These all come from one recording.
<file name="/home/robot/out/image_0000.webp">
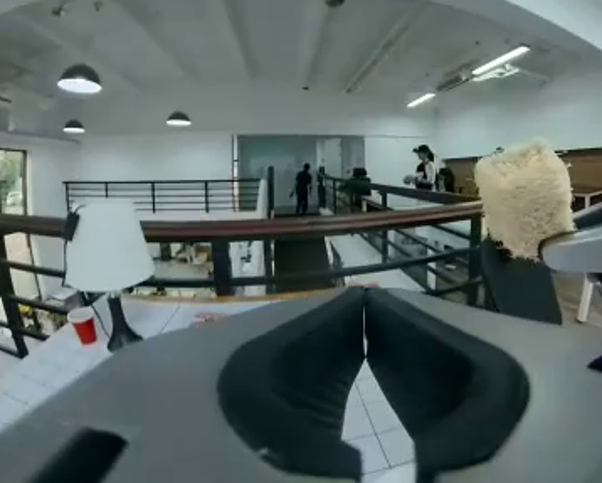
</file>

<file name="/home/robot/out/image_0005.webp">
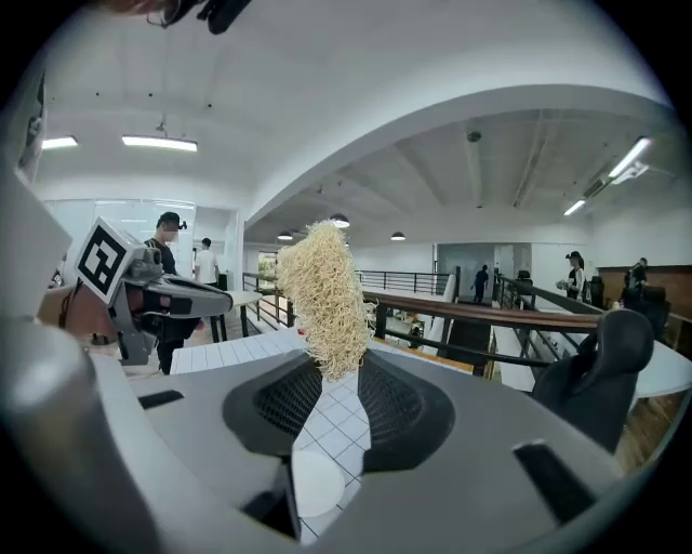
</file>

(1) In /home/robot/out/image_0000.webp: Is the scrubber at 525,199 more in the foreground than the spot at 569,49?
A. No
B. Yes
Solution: B. Yes
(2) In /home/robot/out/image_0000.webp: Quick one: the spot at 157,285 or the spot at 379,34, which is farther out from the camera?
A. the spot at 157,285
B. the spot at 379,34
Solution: B. the spot at 379,34
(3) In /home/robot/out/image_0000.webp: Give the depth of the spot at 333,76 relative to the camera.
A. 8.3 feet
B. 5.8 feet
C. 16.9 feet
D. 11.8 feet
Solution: C. 16.9 feet
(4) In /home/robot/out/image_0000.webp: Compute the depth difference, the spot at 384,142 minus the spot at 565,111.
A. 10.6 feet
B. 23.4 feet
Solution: A. 10.6 feet
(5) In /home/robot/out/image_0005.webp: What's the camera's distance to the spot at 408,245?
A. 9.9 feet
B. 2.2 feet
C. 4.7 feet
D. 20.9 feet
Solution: D. 20.9 feet
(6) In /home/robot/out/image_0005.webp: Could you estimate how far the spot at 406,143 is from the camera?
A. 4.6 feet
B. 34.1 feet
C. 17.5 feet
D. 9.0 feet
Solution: D. 9.0 feet
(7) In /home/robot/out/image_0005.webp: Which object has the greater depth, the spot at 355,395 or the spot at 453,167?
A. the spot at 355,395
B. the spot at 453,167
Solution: B. the spot at 453,167
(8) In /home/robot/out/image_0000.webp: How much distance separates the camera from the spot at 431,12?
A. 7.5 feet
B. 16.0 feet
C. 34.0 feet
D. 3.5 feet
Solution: A. 7.5 feet
